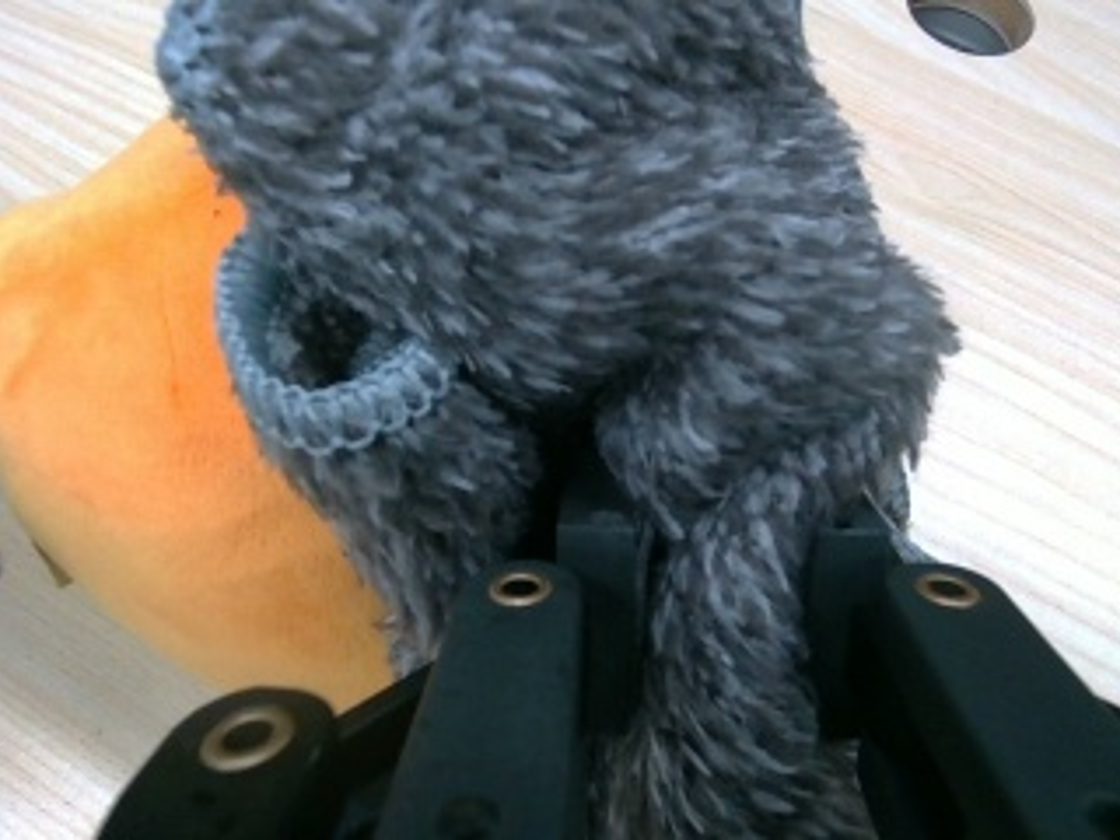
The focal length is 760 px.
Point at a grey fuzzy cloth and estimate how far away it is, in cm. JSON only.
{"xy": [561, 236], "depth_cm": 7.0}
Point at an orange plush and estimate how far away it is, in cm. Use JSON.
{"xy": [50, 327], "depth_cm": 11.7}
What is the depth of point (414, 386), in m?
0.07
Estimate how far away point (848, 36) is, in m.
0.28
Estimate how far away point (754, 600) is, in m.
0.08
